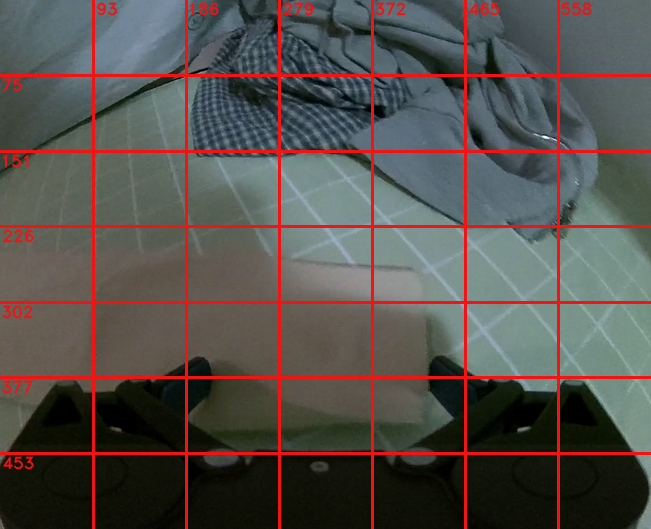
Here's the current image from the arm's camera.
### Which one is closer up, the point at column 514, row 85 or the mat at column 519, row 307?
The mat at column 519, row 307.

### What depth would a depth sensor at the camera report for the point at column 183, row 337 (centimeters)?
Around 16.2 cm.

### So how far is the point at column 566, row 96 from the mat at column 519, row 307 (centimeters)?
Around 24.4 cm.

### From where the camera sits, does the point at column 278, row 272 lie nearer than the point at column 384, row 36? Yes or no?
Yes.

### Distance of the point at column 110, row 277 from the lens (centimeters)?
Around 18.6 cm.

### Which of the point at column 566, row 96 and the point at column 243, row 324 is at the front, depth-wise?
The point at column 243, row 324.

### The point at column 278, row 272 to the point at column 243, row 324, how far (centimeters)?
Around 3.6 cm.

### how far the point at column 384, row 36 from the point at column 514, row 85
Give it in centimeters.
Around 14.0 cm.

